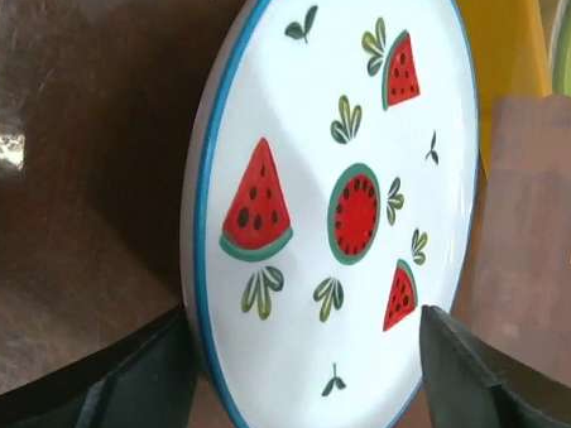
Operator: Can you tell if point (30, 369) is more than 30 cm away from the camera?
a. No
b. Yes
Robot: a
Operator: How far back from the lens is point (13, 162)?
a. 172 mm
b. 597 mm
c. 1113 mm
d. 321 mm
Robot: a
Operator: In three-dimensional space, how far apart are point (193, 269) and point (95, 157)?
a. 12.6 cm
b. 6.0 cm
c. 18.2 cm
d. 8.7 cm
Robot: d
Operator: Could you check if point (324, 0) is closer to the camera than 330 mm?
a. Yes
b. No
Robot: a
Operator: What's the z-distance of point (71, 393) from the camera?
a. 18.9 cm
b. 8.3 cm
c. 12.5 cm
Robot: b
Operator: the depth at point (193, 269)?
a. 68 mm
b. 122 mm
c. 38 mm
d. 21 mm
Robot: b
